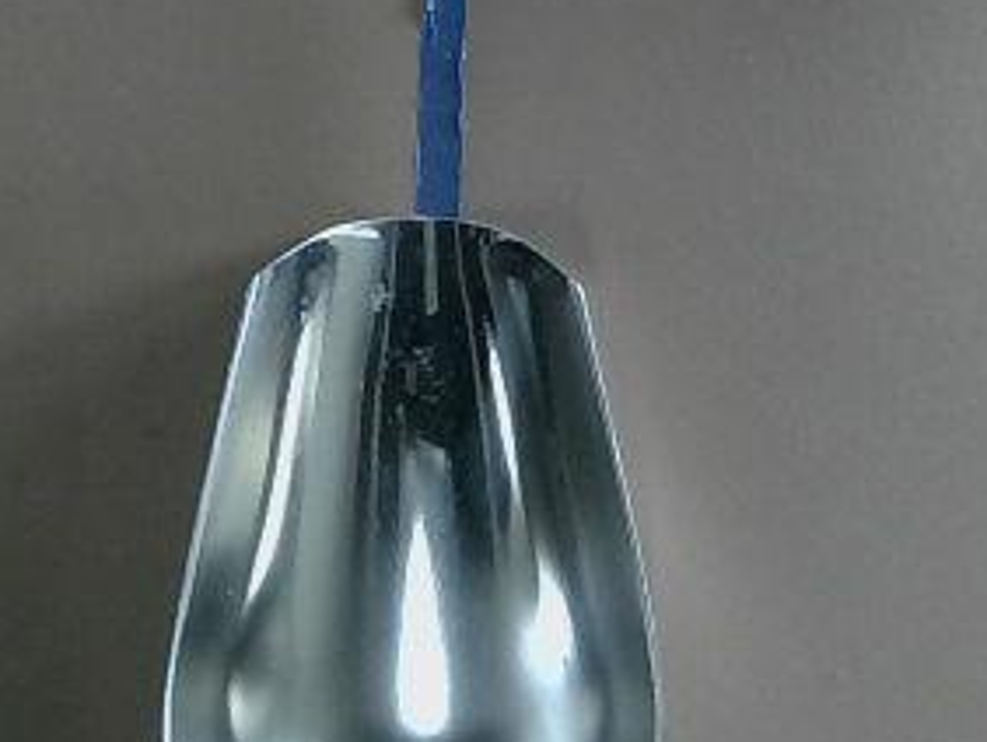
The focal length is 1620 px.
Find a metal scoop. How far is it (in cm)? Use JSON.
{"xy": [411, 680], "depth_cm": 33.2}
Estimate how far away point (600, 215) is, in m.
0.36
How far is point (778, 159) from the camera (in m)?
0.35
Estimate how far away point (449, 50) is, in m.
0.36
